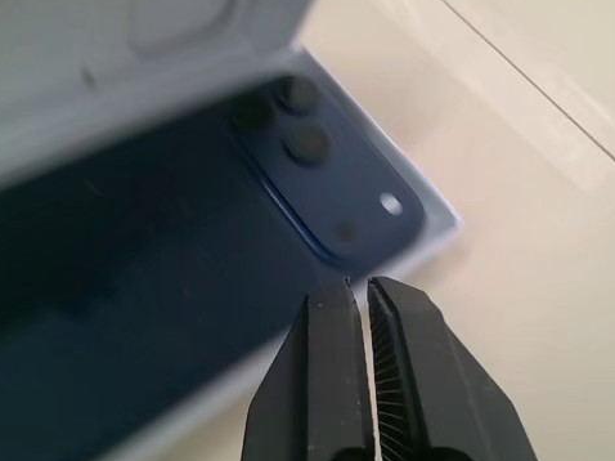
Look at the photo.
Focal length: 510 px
Distance between the surface at x=400, y=201 and the surface at x=313, y=160 please
(in mm)
Answer: 34 millimeters
Distance between the surface at x=312, y=104 and the surface at x=158, y=86 please
(in mm)
Answer: 55 millimeters
Distance between the surface at x=324, y=220 and the surface at x=100, y=101 please
(in mm)
Answer: 83 millimeters
Where along the depth axis is the surface at x=312, y=104, counting from the camera? (in mm)
Answer: 192 millimeters
Depth to the surface at x=324, y=220, please. (in mm)
Answer: 168 millimeters
Quick one: depth of the surface at x=277, y=210? (in mm)
Answer: 164 millimeters
What is the depth value of the surface at x=158, y=86? (in mm)
Answer: 178 millimeters
